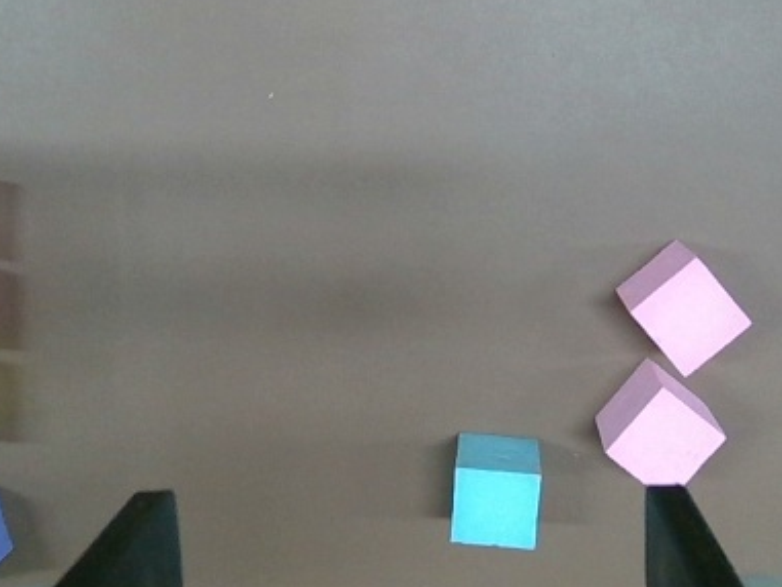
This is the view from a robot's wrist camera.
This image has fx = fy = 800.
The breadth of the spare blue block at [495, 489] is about 6 centimeters.
